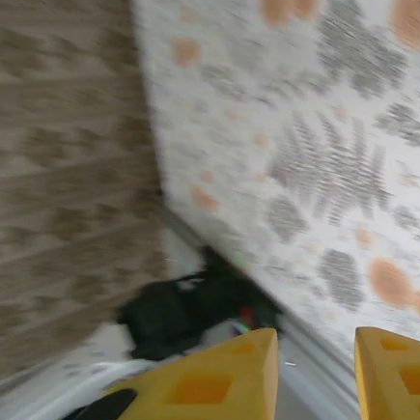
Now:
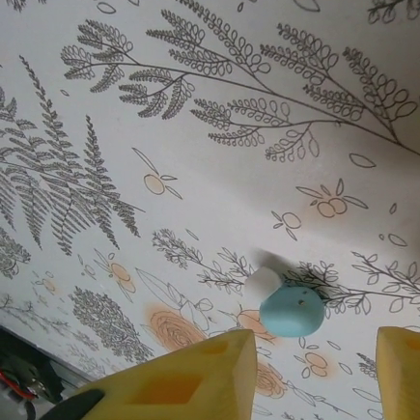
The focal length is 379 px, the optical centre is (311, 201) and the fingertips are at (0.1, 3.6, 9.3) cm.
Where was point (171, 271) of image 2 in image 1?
[397, 233]
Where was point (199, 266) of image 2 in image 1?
[416, 229]
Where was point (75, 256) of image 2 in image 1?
[339, 226]
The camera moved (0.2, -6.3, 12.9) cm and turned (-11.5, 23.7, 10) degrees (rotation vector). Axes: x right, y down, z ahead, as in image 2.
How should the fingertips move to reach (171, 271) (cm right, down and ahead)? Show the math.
Same point in image 1: (397, 233)
Lens distortion: small
Without the rotation = (397, 233) rotated by (11.5, -23.7, -10) degrees = (236, 154)
Disparity in y = 154 - 271 = -117 px
Pixels from centre = 154 - 201 = -47 px
Depth = (focal length × move down - pixels from centre × move ahead) / disparity = (379 × (-6.3) - (-47) × 12.9) / (-117) = (-2387.7 - (-606.3)) / (-117) = -1781.4 / (-117) = 15.2 cm
Right of the camera = (x - centre x) × depth / focal length = (171 - 311) × 15.2 / 379 = -5.6 cm
Down from the camera = (y - centre y) × depth / focal length = (271 - 201) × 15.2 / 379 = 2.8 cm
From the fingertips = (right, down, depth) - fingertips = (-5.6, 2.8, 15.2) - (0.1, 3.6, 9.3) = (-5.7, -0.8, 5.9) cm
Between the fingers? no
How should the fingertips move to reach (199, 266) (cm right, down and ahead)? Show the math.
Same point in image 1: (416, 229)
Lens distortion: small
Without the rotation = (416, 229) rotated by (11.5, -23.7, -10) degrees = (253, 148)
Disparity in y = 148 - 266 = -118 px
Pixels from centre = 148 - 201 = -53 px
Depth = (focal length × move down - pixels from centre × move ahead) / disparity = (379 × (-6.3) - (-53) × 12.9) / (-118) = (-2387.7 - (-683.7)) / (-118) = -1704 / (-118) = 14.4 cm
Right of the camera = (x - centre x) × depth / focal length = (199 - 311) × 14.4 / 379 = -4.3 cm
Down from the camera = (y - centre y) × depth / focal length = (266 - 201) × 14.4 / 379 = 2.5 cm
From the fingertips = (right, down, depth) - fingertips = (-4.3, 2.5, 14.4) - (0.1, 3.6, 9.3) = (-4.4, -1.1, 5.1) cm
Between the fingers? no
